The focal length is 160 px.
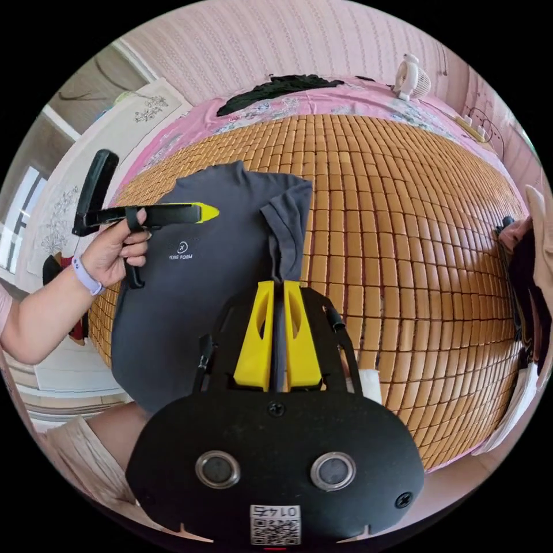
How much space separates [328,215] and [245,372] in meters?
0.251

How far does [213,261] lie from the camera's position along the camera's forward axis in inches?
10.66

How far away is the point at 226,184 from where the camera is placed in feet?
1.048

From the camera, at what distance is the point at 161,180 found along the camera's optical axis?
457mm

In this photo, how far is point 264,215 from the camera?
0.250m

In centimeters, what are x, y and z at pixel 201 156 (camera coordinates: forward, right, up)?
(41.5, -25.5, 42.5)

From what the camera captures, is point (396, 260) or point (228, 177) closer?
point (396, 260)

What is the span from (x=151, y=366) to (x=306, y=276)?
35.3 centimetres

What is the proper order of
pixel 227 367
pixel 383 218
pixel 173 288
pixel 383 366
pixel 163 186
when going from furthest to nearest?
pixel 163 186 > pixel 173 288 > pixel 383 218 > pixel 383 366 > pixel 227 367

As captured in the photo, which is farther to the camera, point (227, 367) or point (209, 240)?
point (209, 240)

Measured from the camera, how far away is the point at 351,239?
222mm

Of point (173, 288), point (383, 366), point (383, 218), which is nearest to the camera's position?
point (383, 366)

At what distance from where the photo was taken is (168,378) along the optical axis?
23.0cm

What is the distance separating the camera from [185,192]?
0.355 m

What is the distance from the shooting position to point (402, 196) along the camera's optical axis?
0.693 ft

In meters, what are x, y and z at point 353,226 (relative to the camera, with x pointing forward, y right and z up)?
(0.226, 0.120, 0.085)

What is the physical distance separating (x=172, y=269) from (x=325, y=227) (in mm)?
303

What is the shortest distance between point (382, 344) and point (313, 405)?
0.605ft

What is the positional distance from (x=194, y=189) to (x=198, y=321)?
334 mm

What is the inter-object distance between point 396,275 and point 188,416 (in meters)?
0.255

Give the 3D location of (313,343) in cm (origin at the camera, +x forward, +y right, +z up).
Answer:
(7.2, 1.7, -2.9)

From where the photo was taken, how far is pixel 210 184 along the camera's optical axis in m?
0.337

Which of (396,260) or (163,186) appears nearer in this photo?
(396,260)
